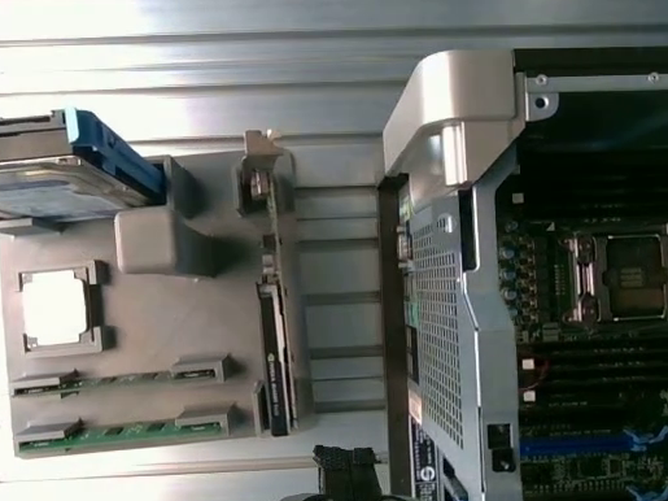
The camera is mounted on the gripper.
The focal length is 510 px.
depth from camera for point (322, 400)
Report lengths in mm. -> 373 millimeters
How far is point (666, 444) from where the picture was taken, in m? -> 0.365 meters
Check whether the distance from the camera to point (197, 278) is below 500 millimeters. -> yep
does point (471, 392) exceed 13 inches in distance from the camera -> nope
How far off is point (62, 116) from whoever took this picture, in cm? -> 22.5 centimeters
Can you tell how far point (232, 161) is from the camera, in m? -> 0.378 meters
